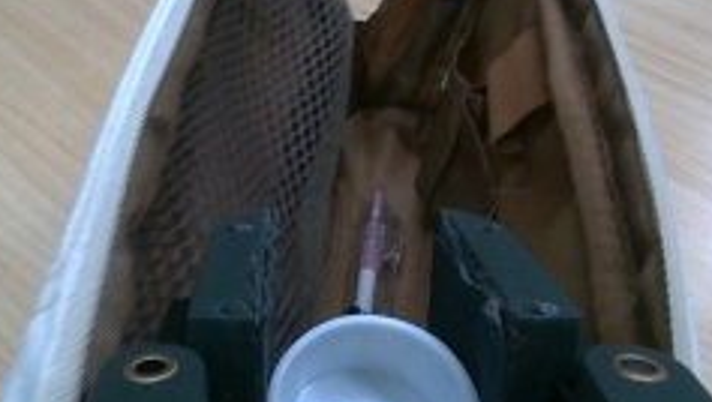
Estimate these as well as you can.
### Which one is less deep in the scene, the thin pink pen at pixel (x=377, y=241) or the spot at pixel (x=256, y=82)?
spot at pixel (x=256, y=82)

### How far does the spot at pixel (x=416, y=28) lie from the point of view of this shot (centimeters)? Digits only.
23.7

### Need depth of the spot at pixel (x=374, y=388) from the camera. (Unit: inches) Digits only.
3.3

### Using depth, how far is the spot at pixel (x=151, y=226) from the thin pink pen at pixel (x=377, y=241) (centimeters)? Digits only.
12.9

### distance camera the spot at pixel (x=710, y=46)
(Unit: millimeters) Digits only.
325

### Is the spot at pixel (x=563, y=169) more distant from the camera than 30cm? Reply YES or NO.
NO

